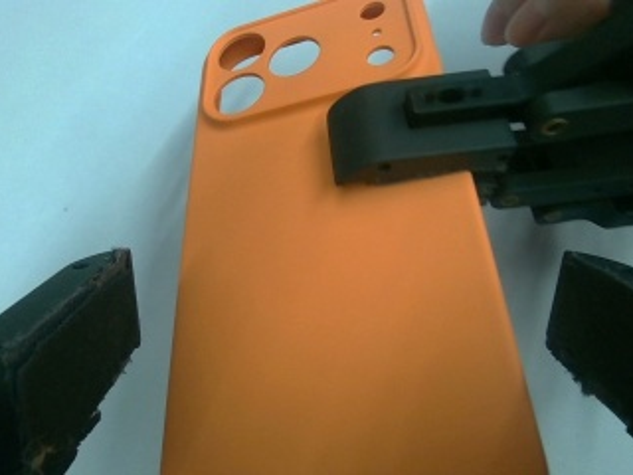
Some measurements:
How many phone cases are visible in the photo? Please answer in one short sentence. There is one phone case visible.
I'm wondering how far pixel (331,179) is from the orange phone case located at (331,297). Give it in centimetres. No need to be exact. 3 cm
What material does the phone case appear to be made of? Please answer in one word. Silicone
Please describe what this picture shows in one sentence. An orange phone case lies on a pale surface while a black mechanical device reaches over it from the right, with part of a person's hand at the upper right and dark gripper jaws at the left and right edges.
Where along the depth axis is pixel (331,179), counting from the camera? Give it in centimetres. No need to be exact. 11 cm
